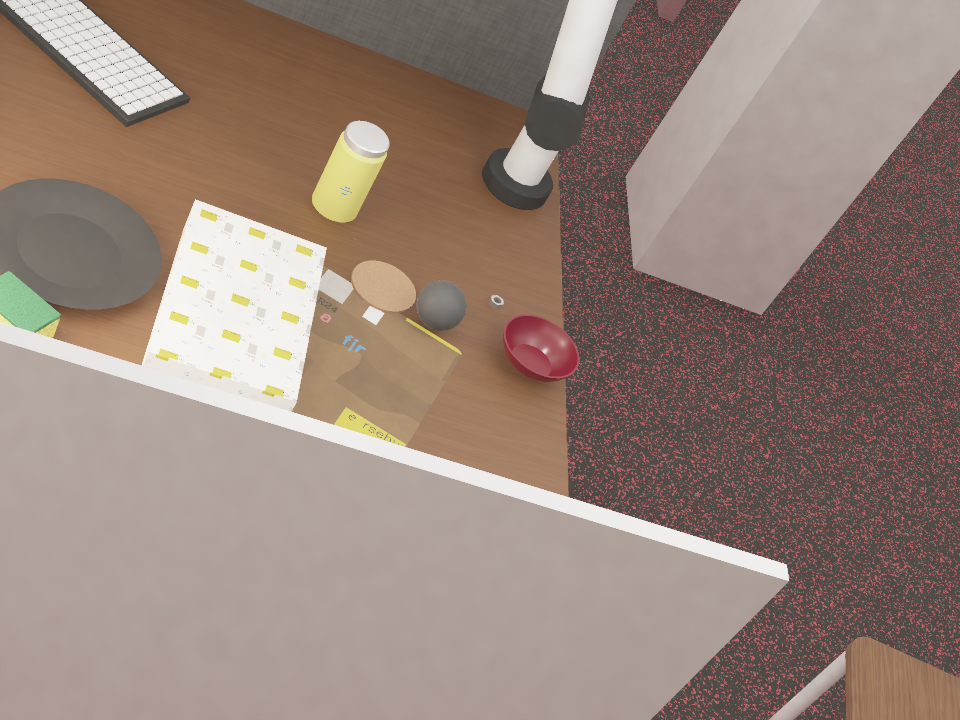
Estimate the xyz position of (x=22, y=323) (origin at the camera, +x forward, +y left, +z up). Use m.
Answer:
(1.755, 0.544, 0.043)

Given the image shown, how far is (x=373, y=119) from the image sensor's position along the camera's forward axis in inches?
94.30

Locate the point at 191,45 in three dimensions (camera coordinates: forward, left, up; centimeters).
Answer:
(232.1, 45.3, 49.4)

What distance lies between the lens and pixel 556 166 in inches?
99.56

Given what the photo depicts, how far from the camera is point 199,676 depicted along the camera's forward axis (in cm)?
156.8

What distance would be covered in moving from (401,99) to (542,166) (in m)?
0.28

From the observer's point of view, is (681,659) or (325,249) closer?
(681,659)

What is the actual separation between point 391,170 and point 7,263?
683 mm

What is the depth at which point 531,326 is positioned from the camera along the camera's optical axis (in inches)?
85.81

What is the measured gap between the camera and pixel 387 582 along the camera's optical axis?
1.45 m

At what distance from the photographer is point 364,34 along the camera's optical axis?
250.4cm

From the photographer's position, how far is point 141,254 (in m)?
1.96

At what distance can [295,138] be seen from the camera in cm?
227.7

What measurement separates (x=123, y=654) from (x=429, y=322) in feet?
2.35

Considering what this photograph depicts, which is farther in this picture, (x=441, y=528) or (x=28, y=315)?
(x=28, y=315)

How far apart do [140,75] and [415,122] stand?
46.9 cm

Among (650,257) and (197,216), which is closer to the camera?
(197,216)
